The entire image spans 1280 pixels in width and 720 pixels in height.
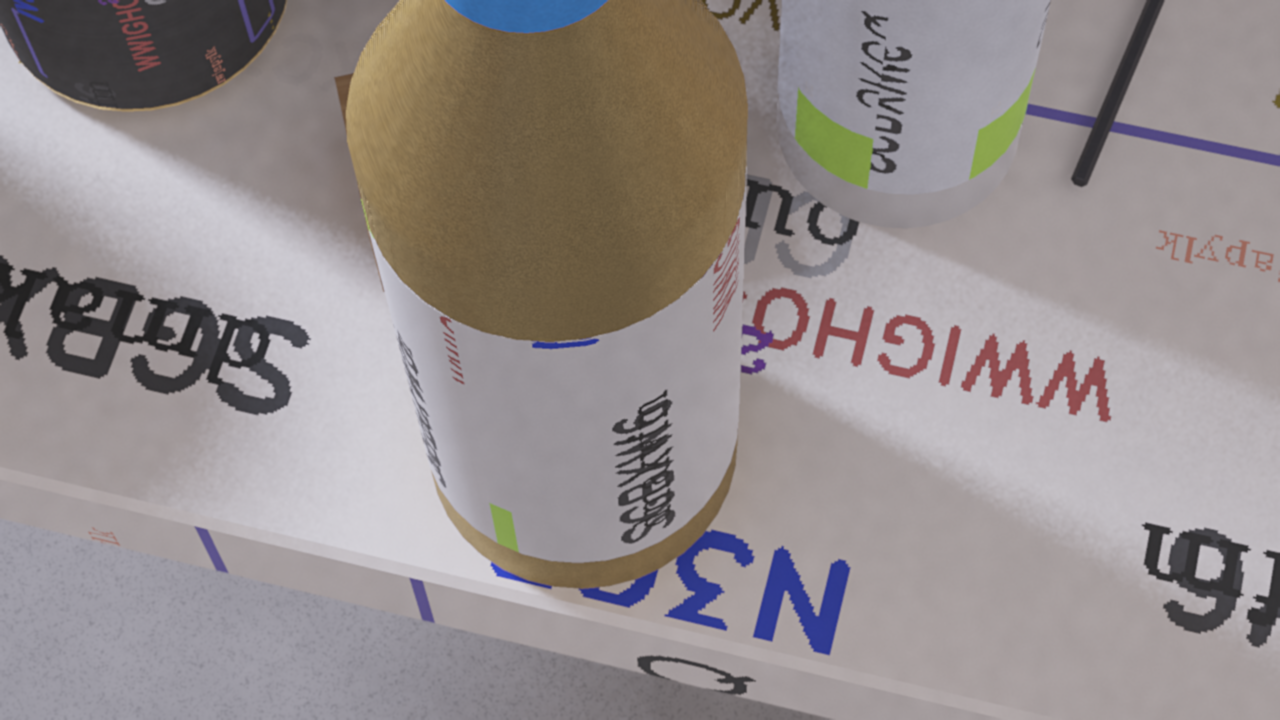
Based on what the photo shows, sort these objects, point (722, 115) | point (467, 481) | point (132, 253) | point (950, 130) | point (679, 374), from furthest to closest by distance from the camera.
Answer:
point (132, 253)
point (950, 130)
point (467, 481)
point (679, 374)
point (722, 115)

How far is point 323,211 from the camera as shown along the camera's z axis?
0.535 metres

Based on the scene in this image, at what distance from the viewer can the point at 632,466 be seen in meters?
0.444

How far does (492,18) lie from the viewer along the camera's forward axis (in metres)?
0.341

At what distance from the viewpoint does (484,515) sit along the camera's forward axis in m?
0.474

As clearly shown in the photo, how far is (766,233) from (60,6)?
156 millimetres

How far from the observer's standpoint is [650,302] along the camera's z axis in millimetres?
390

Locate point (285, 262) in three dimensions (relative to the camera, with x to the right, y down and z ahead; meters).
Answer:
(-0.077, -0.021, 0.530)

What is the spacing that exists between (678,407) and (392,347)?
0.347ft

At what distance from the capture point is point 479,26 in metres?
0.349

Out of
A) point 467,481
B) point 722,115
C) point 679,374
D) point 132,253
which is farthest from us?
point 132,253

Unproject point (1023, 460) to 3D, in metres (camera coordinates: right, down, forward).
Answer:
(0.079, 0.021, 0.506)

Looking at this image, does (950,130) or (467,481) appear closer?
(467,481)

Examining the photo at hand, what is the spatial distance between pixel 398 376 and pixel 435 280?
134 mm

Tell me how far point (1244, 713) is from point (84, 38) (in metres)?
0.275

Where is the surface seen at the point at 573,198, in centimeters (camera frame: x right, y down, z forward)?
(-1.0, -2.4, 36.7)

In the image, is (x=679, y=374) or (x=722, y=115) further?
(x=679, y=374)

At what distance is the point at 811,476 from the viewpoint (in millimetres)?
505

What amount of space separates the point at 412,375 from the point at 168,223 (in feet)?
0.383

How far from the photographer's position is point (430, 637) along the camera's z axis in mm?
1441

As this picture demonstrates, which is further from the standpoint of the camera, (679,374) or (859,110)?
(859,110)

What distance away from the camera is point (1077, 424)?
0.509 meters

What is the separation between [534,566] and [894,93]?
11.8 centimetres
